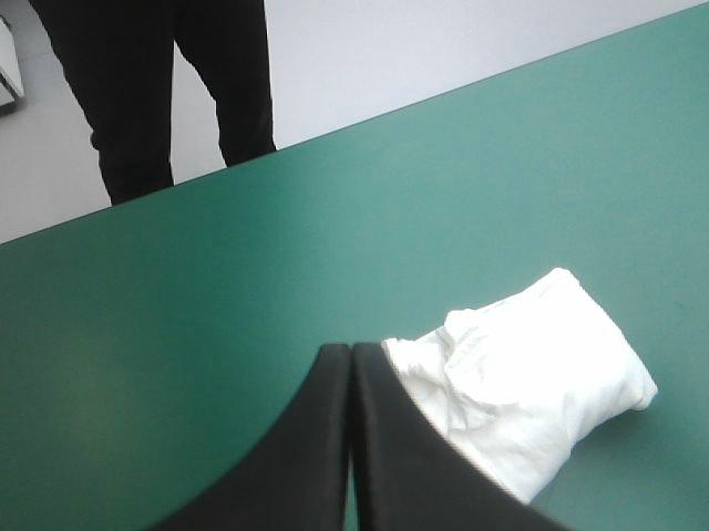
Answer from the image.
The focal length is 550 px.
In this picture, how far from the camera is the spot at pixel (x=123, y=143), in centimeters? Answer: about 110 cm
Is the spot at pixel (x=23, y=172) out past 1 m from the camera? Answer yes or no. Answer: yes
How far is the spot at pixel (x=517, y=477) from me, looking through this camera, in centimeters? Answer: about 41 cm
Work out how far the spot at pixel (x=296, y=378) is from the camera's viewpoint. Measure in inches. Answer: about 21 in
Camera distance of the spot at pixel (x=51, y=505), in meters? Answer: about 0.49 m
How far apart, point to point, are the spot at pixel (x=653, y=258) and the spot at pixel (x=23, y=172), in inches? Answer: about 74 in
